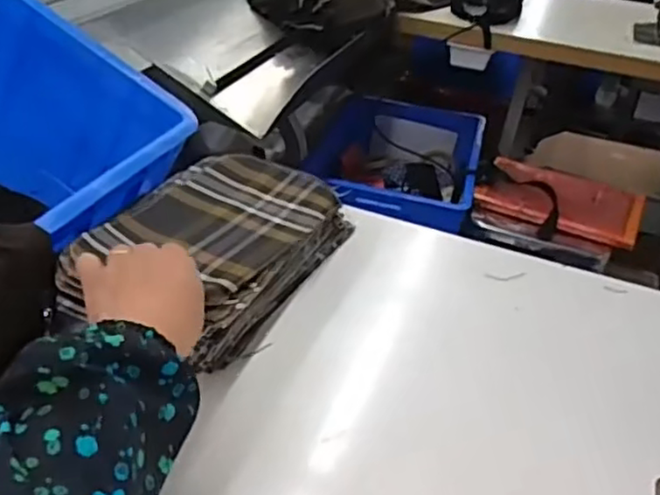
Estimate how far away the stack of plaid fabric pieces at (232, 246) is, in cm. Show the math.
Endpoints: (53, 326), (353, 226)
Actual span ≈ 28.9 cm
Apparent span = √((353 − 53)² + (326 − 226)²) = 316 px
Focal length ≈ 660 px
Distance from the camera = focal length × actual span ÷ apparent span = 660 × 28.9 ÷ 316 = 60.4 cm
